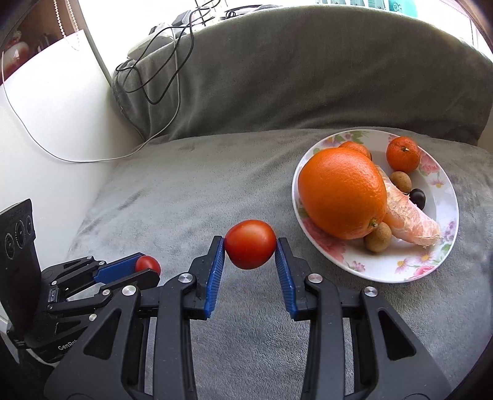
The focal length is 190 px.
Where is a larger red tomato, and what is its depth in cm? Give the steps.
Location: (250, 243)
Edges: (228, 256), (274, 231)
Span in the image = √((274 - 228)² + (256 - 231)²) = 52 px
True span ≈ 3.1 cm
Distance = focal length × true span / span in the image = 190 × 3.1 / 52 = 11.3 cm
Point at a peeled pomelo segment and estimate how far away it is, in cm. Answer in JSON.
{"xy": [409, 220], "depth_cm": 10.8}
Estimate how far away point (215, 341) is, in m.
0.118
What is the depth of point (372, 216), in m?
0.099
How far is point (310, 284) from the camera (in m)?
0.073
